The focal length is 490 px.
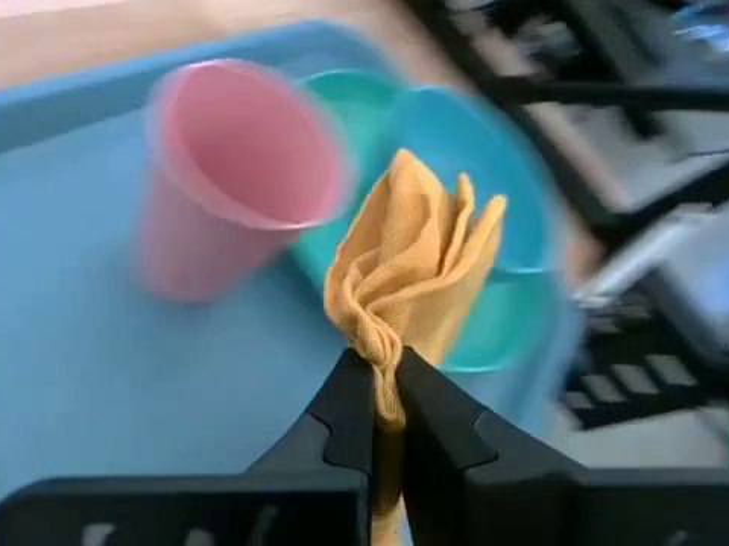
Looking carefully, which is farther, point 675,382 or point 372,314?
point 675,382

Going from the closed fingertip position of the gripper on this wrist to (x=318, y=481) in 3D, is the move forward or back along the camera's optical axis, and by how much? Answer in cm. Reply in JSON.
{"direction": "back", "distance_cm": 7.5}

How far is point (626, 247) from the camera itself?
0.620 meters

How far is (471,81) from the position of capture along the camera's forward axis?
584mm

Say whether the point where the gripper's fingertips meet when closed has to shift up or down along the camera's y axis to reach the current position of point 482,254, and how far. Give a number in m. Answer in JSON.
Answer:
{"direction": "up", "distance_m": 0.025}

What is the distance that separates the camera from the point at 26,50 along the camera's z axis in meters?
0.269

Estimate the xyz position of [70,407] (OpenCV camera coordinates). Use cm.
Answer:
(-13.3, 6.1, 21.1)

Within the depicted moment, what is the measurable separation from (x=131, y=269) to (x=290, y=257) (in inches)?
4.03

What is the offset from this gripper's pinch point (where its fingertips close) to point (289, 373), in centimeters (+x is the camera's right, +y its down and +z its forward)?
(-4.6, 3.9, 17.7)

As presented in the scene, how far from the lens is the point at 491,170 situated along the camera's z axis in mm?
396

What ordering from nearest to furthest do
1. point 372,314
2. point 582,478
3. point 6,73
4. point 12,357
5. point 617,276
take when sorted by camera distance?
1. point 582,478
2. point 372,314
3. point 12,357
4. point 6,73
5. point 617,276

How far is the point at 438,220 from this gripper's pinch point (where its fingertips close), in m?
0.038

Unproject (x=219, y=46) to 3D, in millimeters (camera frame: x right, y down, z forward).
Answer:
(-108, -169, 358)

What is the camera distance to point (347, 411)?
0.244 ft

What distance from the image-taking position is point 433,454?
0.070 metres

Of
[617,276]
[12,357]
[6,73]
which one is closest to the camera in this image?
[12,357]

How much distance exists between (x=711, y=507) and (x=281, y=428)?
25.4 centimetres

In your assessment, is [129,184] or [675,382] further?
[675,382]

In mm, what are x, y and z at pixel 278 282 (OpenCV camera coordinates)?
(-55, 6, 309)

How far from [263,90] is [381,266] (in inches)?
5.63

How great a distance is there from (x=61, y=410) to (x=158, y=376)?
0.046 metres

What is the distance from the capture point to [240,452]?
25.0cm

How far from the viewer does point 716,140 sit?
0.547 meters

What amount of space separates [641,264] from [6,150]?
0.629 m

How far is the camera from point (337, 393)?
81mm

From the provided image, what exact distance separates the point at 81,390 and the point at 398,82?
15.48 inches

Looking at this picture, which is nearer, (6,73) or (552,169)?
(6,73)
